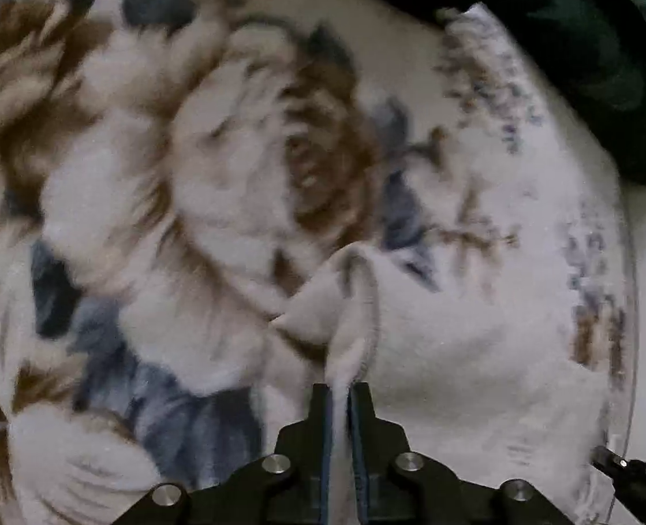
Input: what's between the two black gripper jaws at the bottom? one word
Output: fabric
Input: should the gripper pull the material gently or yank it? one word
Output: gently
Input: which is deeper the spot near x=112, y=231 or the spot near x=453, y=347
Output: The spot near x=453, y=347, I'd say.
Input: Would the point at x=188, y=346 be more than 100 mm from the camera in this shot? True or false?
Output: true
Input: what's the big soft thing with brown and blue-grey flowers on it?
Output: a floral-print fabric
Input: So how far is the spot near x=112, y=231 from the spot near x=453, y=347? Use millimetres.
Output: I get 154 mm.
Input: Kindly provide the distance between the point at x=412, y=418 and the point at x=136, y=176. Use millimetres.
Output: Just about 157 mm.
